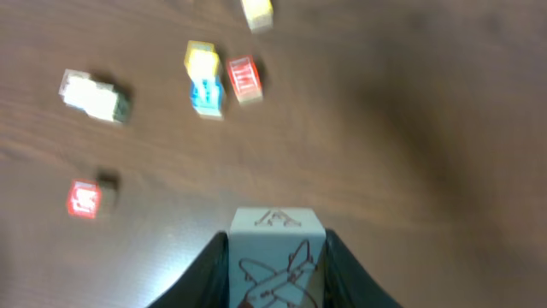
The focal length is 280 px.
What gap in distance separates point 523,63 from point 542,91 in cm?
4.0

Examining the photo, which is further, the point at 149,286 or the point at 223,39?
the point at 223,39

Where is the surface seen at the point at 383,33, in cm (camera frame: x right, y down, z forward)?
(14.1, -14.9, 34.6)

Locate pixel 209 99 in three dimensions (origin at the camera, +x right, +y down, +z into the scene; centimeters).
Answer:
(-6.7, -5.8, 30.5)

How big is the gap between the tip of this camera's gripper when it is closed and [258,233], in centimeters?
1.6

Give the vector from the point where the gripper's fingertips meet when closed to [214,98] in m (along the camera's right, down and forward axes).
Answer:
(-0.061, -0.094, 0.210)

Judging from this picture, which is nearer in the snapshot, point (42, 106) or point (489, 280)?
point (489, 280)

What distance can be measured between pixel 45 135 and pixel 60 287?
17.9cm

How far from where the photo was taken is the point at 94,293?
1.015 ft

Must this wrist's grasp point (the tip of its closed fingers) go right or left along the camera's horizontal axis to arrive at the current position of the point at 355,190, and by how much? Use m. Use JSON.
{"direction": "right", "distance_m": 0.098}

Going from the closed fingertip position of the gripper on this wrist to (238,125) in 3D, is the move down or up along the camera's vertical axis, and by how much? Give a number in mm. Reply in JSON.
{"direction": "up", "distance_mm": 68}

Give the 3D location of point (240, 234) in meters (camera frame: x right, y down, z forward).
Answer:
(-0.009, 0.025, 0.084)

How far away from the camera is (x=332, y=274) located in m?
0.08

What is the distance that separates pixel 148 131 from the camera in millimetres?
333

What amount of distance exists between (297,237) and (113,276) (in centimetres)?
31.6

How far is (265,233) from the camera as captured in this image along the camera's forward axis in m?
0.08

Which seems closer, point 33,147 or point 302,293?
point 302,293

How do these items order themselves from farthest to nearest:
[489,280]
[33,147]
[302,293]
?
[33,147], [489,280], [302,293]

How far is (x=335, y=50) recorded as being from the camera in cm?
34.4

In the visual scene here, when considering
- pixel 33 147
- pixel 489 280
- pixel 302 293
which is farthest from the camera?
pixel 33 147

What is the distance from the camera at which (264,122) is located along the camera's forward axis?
13.10 inches

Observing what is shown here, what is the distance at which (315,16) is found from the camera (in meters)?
0.35

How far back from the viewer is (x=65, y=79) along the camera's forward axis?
0.34m

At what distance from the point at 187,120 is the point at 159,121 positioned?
0.03 metres

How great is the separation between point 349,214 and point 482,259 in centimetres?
15.6

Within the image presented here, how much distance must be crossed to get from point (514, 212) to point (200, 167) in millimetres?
365

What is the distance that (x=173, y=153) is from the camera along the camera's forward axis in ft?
1.08
